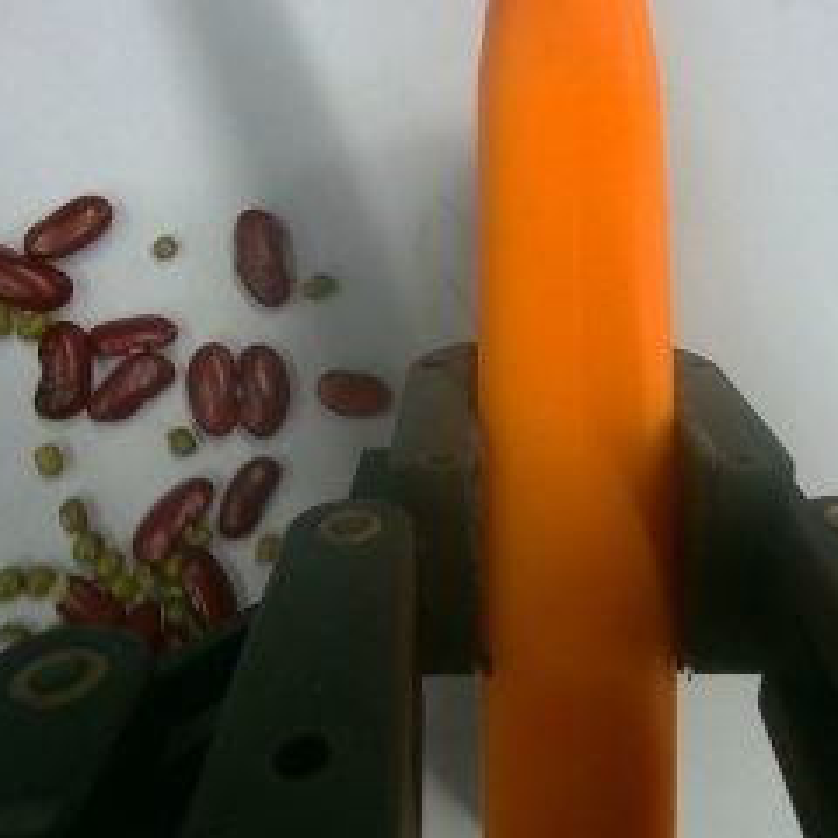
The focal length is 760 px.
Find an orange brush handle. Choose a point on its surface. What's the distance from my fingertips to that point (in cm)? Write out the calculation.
Where the fingertips would meet: pixel (561, 462), depth ≈ 11.2 cm
Orange brush handle: pixel (577, 295), depth ≈ 7.0 cm
Forward = object depth - fingertip depth = 7.0 - 11.2 = -4.2 cm
Right of the fingertips ≈ -0.2 cm
Down from the fingertips ≈ -1.8 cm
Total distance = √(forward² + right² + down²) = √((-4.2)² + (-0.2)² + (-1.8)²) = 4.6 cm
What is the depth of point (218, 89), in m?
0.140
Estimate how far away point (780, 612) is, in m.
0.073
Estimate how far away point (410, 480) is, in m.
0.068
